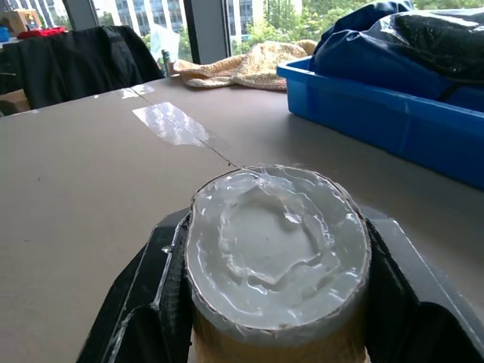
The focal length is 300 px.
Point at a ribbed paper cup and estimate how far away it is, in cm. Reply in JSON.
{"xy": [331, 338], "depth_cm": 6.0}
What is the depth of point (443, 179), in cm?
23.6
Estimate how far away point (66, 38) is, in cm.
88.2
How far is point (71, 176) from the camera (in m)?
0.299
